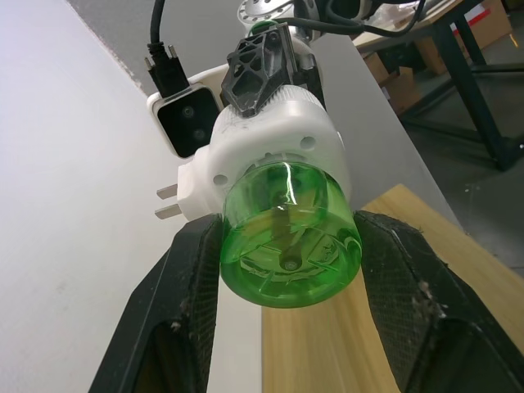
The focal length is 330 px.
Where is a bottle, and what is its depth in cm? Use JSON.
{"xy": [290, 241], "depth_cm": 9.0}
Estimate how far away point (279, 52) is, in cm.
14.5
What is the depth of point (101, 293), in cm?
26.7
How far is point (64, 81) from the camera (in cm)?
42.4
